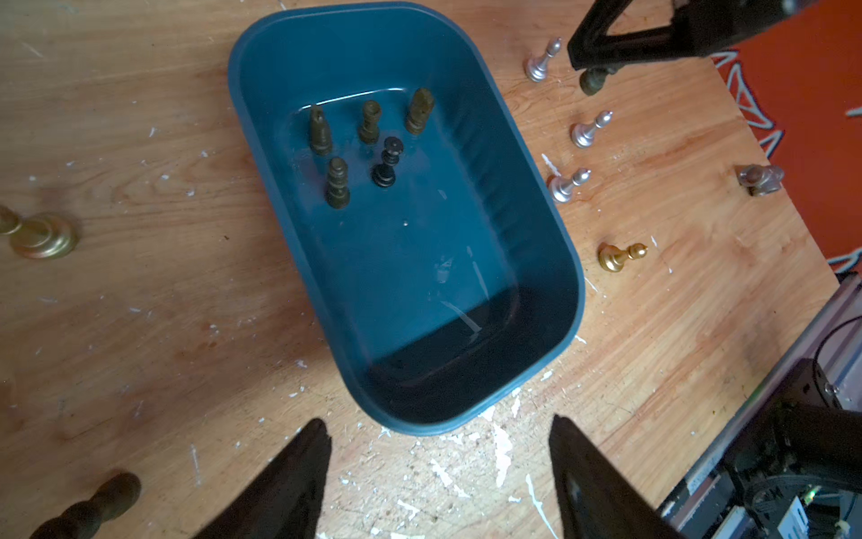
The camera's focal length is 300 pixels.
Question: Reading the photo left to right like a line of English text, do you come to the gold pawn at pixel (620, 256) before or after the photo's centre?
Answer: after

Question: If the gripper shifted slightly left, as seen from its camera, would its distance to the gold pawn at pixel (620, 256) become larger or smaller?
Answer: larger

